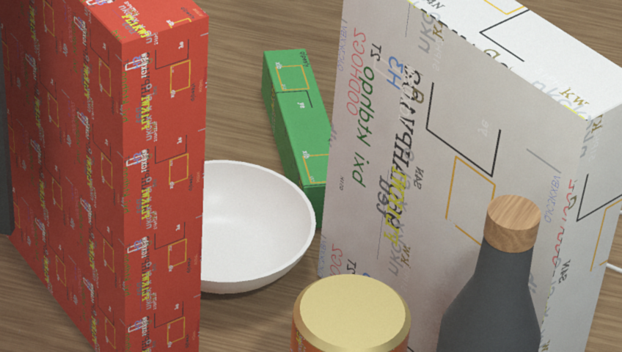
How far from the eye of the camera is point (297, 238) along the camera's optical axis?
1.158 metres

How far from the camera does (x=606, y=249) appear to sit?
38.55 inches

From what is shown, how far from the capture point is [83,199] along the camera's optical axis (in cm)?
100.7

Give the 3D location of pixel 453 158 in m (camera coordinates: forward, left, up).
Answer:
(0.979, -0.089, 0.011)

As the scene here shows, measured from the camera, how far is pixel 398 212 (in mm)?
1048

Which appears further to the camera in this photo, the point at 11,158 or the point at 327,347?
the point at 11,158

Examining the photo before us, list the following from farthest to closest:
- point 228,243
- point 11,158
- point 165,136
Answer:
point 228,243 → point 11,158 → point 165,136

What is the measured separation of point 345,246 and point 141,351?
168 millimetres

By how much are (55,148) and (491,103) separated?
289mm

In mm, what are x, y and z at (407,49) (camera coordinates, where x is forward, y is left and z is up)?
(973, -60, 79)

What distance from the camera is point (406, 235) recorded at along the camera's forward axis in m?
1.051

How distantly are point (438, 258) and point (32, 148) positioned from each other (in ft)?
0.928

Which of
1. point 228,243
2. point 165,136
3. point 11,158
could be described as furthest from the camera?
point 228,243

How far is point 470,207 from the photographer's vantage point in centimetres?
98.5

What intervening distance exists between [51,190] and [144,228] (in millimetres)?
106

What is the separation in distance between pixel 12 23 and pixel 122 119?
146mm

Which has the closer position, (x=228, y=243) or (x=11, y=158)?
(x=11, y=158)

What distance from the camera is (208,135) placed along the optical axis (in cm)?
127.9

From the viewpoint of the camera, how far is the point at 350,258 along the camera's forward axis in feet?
3.660

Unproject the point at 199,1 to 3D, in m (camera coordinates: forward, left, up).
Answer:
(1.430, 0.101, 0.160)

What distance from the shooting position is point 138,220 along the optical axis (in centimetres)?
96.9

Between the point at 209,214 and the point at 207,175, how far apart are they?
3.0 cm
